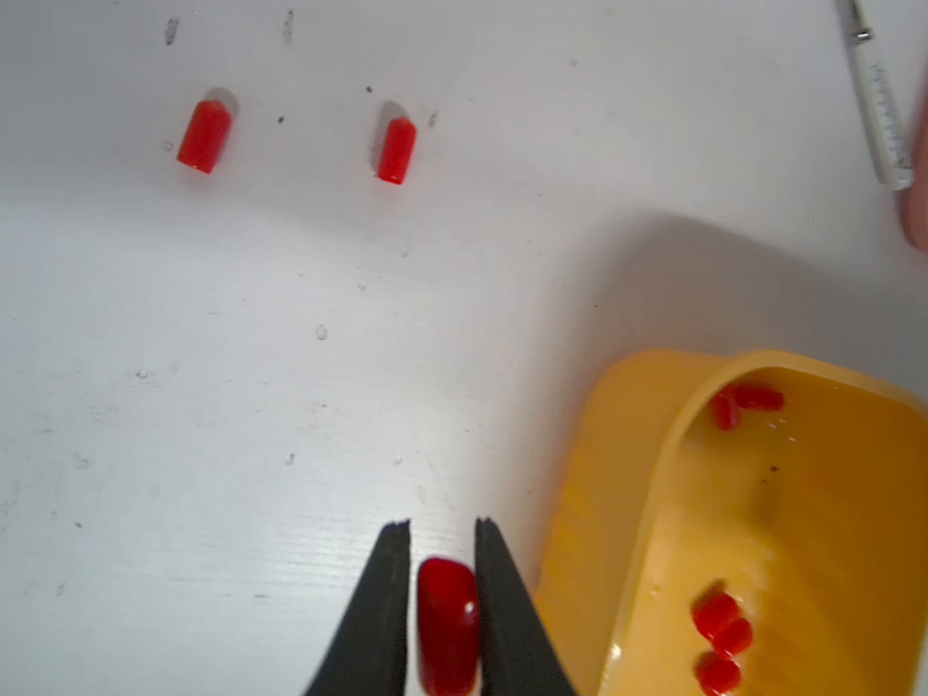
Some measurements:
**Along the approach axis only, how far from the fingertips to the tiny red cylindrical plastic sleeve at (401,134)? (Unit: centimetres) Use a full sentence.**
Counting only the direction the gripper points, the tiny red cylindrical plastic sleeve at (401,134) is ahead of the jaw tips by 12.3 centimeters.

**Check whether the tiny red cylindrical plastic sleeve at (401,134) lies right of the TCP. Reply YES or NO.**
NO

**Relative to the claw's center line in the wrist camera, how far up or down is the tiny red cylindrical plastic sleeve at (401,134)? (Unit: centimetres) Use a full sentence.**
The up/down offset of the tiny red cylindrical plastic sleeve at (401,134) from the tool axis, in the gripper's frame, is 5.4 centimeters up.

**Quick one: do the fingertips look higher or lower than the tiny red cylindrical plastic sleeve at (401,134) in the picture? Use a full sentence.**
The fingertips are lower in the picture.

